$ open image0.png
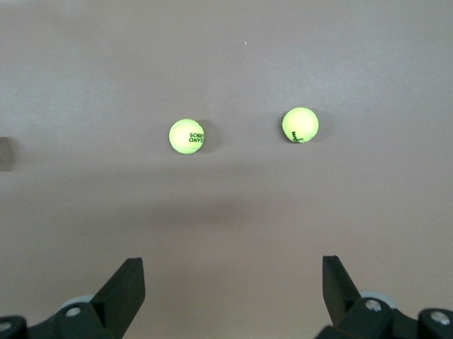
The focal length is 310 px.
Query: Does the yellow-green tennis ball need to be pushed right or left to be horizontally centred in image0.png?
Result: Left
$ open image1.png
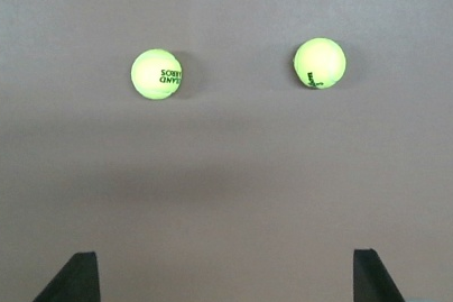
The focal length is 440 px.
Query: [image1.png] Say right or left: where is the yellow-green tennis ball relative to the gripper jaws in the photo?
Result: Right
